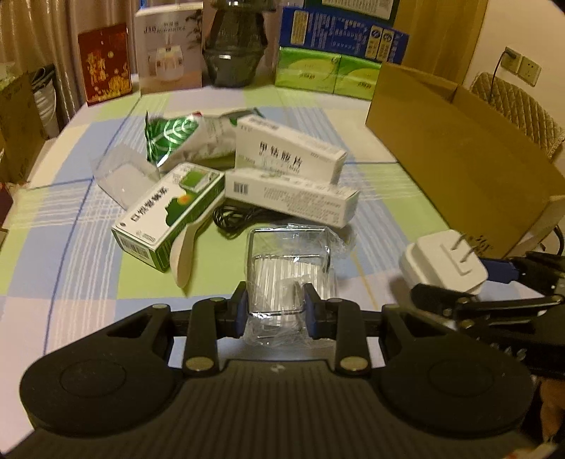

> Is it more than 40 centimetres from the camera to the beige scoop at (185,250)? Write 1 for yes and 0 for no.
0
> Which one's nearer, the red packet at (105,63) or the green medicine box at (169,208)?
The green medicine box.
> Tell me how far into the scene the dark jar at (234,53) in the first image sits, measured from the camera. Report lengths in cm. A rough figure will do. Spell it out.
Forty-two centimetres.
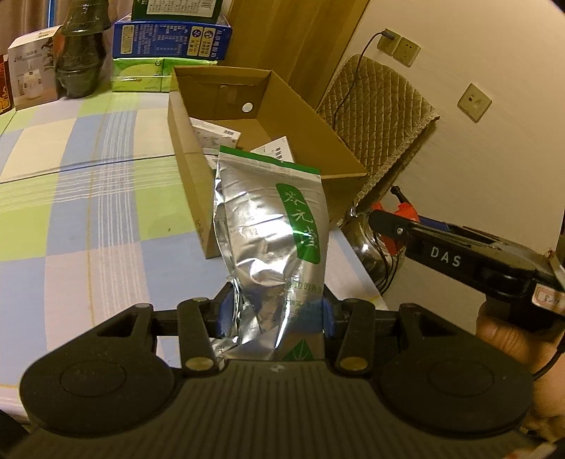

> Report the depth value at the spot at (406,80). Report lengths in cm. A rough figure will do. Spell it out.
Sixty-six centimetres.
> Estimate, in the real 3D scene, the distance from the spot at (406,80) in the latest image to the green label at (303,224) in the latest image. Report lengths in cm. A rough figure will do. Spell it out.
Seventy-nine centimetres.
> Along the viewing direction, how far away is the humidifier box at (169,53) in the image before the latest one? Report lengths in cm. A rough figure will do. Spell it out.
Forty centimetres.
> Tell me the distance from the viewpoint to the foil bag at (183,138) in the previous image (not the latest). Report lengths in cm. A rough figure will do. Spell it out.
Twenty-seven centimetres.
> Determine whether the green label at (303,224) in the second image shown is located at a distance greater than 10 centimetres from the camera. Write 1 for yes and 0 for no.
1
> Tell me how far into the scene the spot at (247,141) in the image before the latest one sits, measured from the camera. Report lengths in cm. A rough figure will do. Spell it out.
Twenty-eight centimetres.
